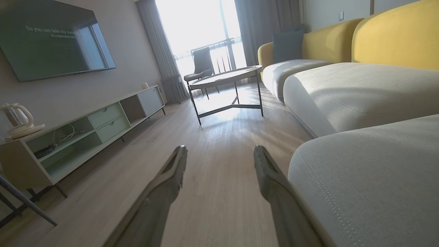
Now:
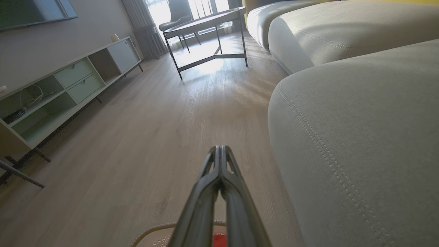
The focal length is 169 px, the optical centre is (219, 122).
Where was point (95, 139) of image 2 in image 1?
[112, 180]
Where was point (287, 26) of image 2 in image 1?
[302, 85]
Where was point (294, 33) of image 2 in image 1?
[309, 93]
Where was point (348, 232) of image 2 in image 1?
out of view
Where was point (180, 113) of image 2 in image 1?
[197, 159]
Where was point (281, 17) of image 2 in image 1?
[295, 75]
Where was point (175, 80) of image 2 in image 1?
[194, 124]
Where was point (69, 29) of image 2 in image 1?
[108, 76]
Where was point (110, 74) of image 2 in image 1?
[136, 117]
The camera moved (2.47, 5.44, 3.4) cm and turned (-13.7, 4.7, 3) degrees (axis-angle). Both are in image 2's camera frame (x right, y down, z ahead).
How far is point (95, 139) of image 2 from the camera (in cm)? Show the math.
In image 1: (112, 180)
Lens distortion: small
With the camera's turn undone = (112, 180) rotated by (13.7, -4.7, -3) degrees = (100, 145)
Parallax in y = 145 - 139 = 6 px, too small to triangulate
Depth by eye ≈ 125.8 cm
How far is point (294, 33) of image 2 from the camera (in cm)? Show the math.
In image 1: (309, 93)
Lens distortion: small
With the camera's turn undone = (309, 93) rotated by (13.7, -4.7, -3) degrees = (295, 46)
Parallax in y = 46 - 33 = 13 px
Pixels from centre = 46 - 122 = -76 px
Depth = (focal length × move down - pixels from centre × move ahead) / parallax = (169 × 5.44 - (-76) × 3.4) / 13 = (919.36 - (-258.4)) / 13 = 1177.76 / 13 = 90.6 cm
